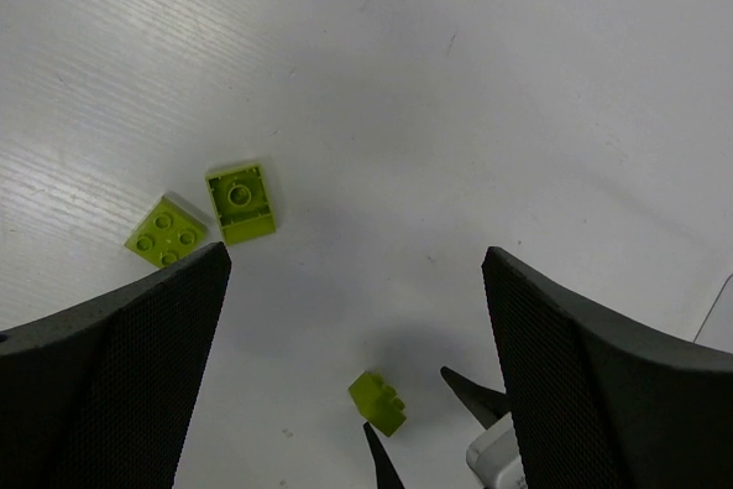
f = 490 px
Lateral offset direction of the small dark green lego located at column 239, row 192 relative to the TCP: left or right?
left
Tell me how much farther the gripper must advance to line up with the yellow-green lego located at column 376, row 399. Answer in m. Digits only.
0.020
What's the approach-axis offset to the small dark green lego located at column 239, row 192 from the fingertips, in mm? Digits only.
101
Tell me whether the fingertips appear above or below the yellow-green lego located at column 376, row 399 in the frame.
above
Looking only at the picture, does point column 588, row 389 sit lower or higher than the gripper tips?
lower
